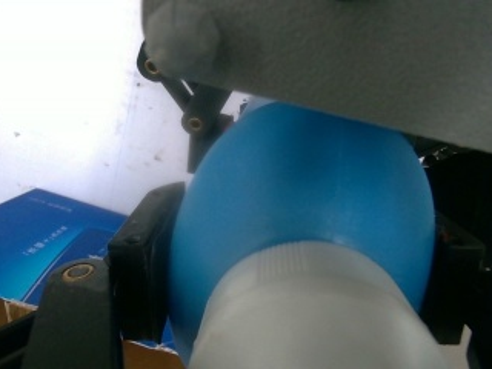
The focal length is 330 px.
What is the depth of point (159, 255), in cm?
7.6
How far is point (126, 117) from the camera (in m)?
0.34
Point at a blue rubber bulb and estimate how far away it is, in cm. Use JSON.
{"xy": [309, 176], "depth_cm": 6.7}
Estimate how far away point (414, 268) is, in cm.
7.0
